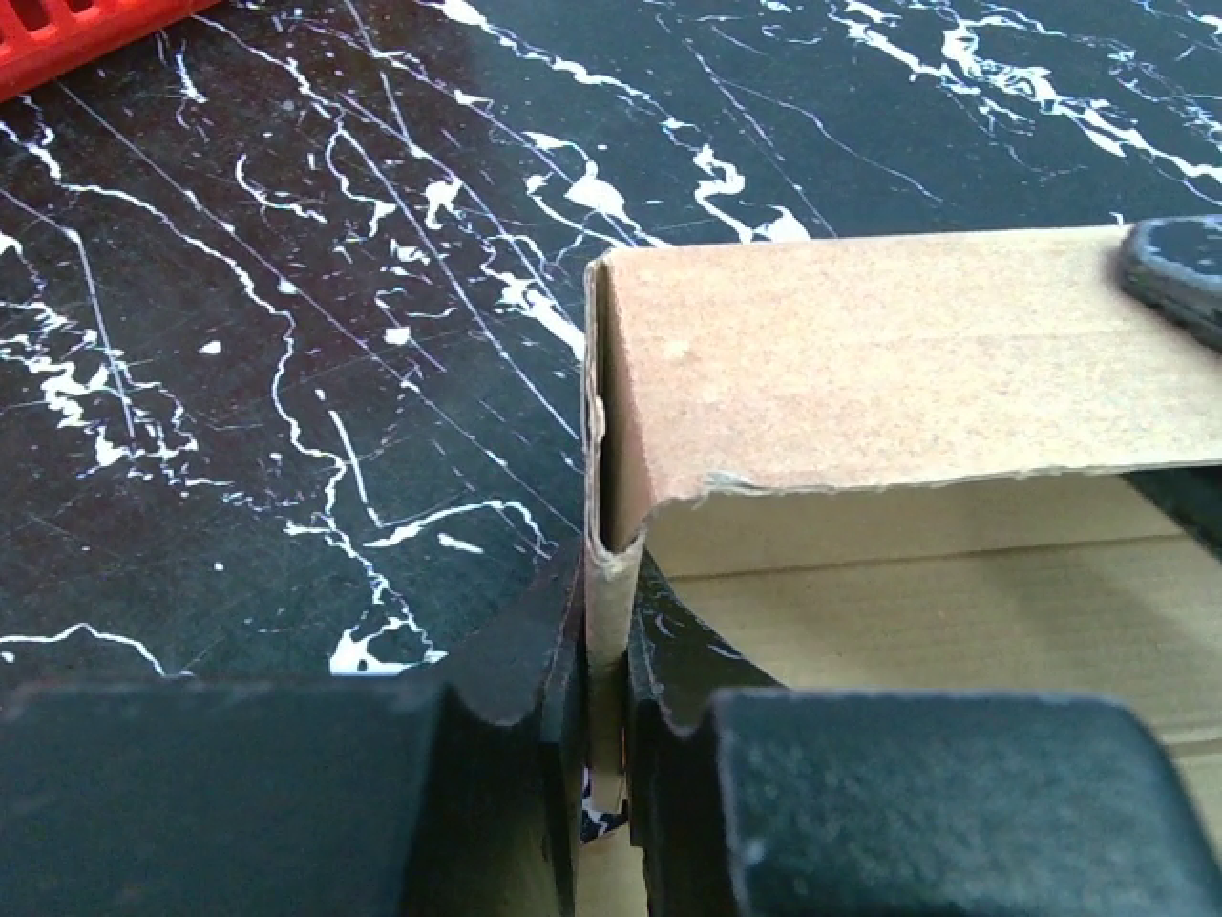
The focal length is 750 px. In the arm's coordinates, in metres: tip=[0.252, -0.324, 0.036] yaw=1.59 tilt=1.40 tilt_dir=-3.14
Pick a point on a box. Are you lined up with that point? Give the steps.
Box: at (863, 444)
Going straight down, the gripper lands at: (604, 561)
Gap right in the picture: about 0.023 m
Gap up in the picture: about -0.016 m (as if seen from straight overhead; perspective puts the point's pixel above the landing spot)
Picture right, in the arm's axes = (cos(yaw), sin(yaw)) = (cos(1.59), sin(1.59)) = (-0.019, 1.000)
Picture up, in the arm's axes = (-sin(yaw), cos(yaw)) = (-1.000, -0.019)
Move = gap right * picture right + gap up * picture up = 0.023 * (-0.019, 1.000) + (-0.016) * (-1.000, -0.019) = (0.016, 0.023) m
Goal = tip + move = (0.252, -0.324) + (0.016, 0.023) = (0.268, -0.301) m
Length of the move = sqrt(0.016^2 + 0.023^2) = 0.028 m
Lined up (within 0.02 m)? 0.028 >= 0.02, so no
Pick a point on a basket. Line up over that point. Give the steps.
Basket: at (48, 37)
Going straight down, the gripper lands at: (604, 561)
Gap right in the picture: about -0.169 m
Gap up in the picture: about 0.163 m
Picture right, in the arm's axes = (cos(yaw), sin(yaw)) = (cos(1.59), sin(1.59)) = (-0.019, 1.000)
Picture up, in the arm's axes = (-sin(yaw), cos(yaw)) = (-1.000, -0.019)
Move = gap right * picture right + gap up * picture up = -0.169 * (-0.019, 1.000) + 0.163 * (-1.000, -0.019) = (-0.160, -0.172) m
Goal = tip + move = (0.252, -0.324) + (-0.160, -0.172) = (0.092, -0.496) m
Length of the move = sqrt((-0.160)^2 + (-0.172)^2) = 0.235 m
Lined up before moving (within 0.02 m)? 0.235 >= 0.02, so no
